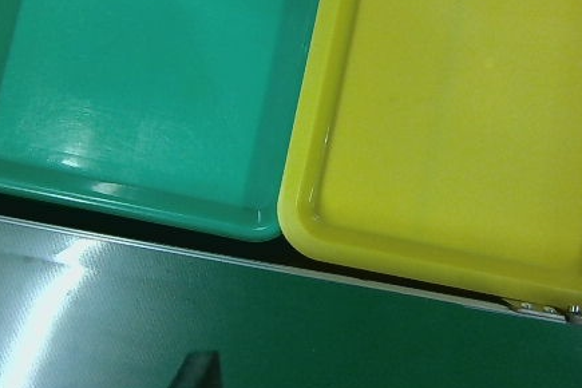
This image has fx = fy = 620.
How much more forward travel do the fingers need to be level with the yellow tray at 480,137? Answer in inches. Still 12.1 in.
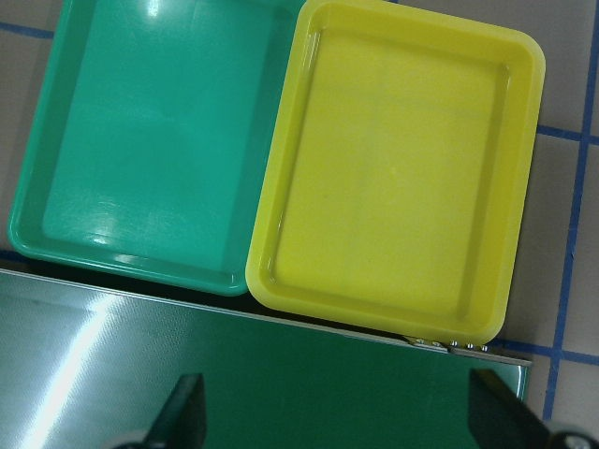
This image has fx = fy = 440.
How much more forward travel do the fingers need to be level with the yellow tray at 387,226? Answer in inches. Still 12.0 in.
